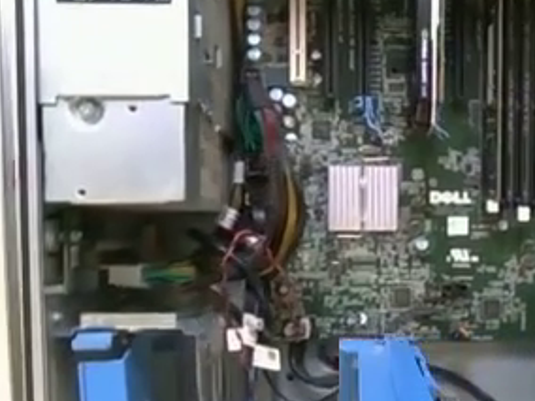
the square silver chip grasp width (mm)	45
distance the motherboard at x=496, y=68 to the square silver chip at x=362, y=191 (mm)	117
